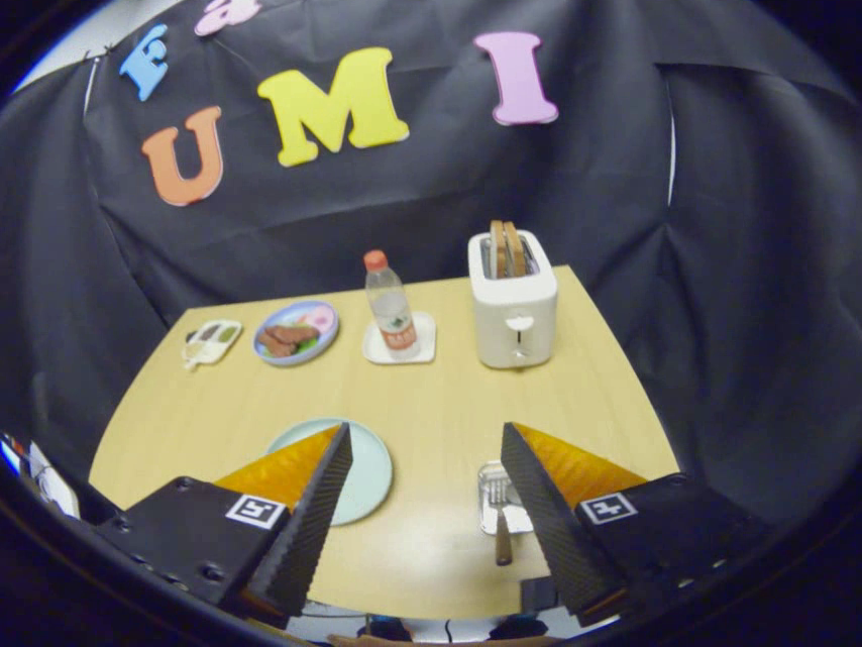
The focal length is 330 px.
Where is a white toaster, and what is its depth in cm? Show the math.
Location: (516, 300)
Edge pixels: (473, 302), (556, 295)
Apparent span = sqrt((556 - 473)^2 + (302 - 295)^2) = 83 px
Real span: about 11.4 cm
Distance = focal length * real span / apparent span = 330 * 11.4 / 83 = 45.3 cm
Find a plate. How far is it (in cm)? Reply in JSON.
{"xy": [305, 312], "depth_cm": 72.7}
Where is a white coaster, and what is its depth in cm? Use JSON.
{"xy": [376, 352], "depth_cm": 58.9}
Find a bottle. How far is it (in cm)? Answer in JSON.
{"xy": [386, 295], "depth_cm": 49.3}
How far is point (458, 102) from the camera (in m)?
0.644
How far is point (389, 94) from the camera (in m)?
0.638
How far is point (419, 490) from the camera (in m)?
0.339
